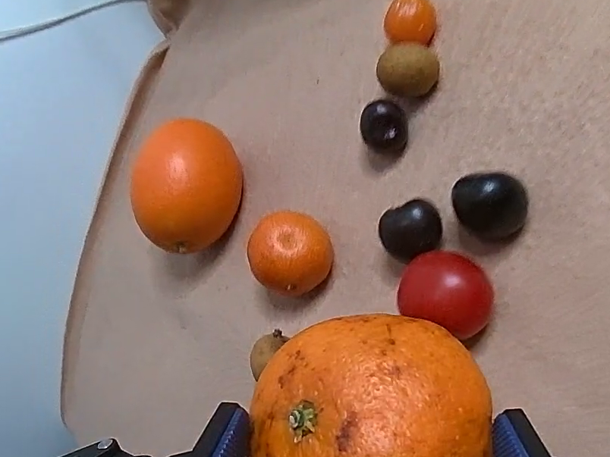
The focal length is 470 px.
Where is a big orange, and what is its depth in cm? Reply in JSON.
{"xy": [371, 439], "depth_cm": 10.1}
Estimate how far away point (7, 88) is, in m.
0.256
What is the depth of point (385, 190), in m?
0.198
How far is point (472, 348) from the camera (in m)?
0.165
